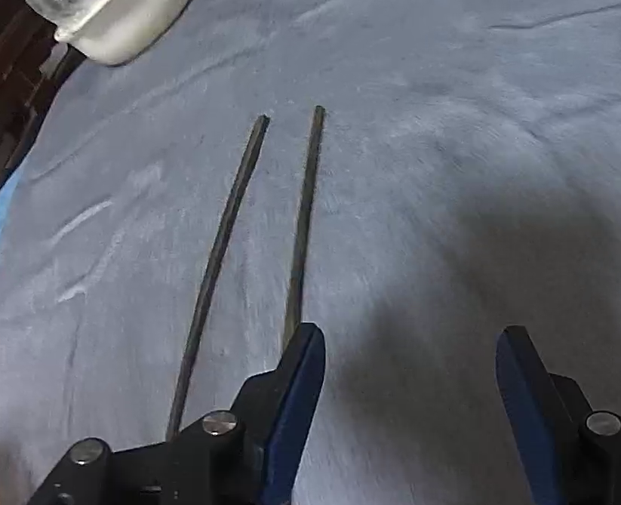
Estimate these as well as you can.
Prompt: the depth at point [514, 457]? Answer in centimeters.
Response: 13.3cm

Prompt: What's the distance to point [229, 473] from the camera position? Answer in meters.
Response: 0.076m

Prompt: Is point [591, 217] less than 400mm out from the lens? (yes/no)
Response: yes

